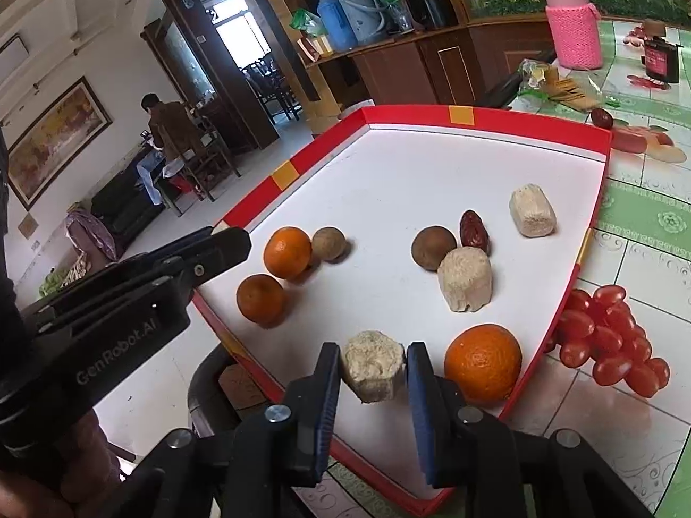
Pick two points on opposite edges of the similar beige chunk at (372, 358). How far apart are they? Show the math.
Actual size ~ 2.7 cm
Edges: (372, 330), (372, 402)
Size in the image = 402 - 330 = 72 px
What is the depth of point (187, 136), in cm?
252.0
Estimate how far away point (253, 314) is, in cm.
18.7
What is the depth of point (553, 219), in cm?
15.8
